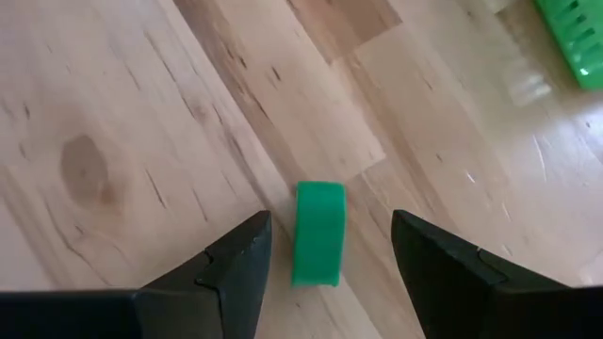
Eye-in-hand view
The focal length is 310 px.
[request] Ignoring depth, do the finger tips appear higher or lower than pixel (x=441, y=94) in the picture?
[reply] lower
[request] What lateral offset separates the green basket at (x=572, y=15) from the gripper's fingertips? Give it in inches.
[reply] 4.5 in to the right
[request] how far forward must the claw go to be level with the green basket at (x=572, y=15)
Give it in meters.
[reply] about 0.064 m
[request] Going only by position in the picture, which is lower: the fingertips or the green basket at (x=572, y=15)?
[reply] the fingertips
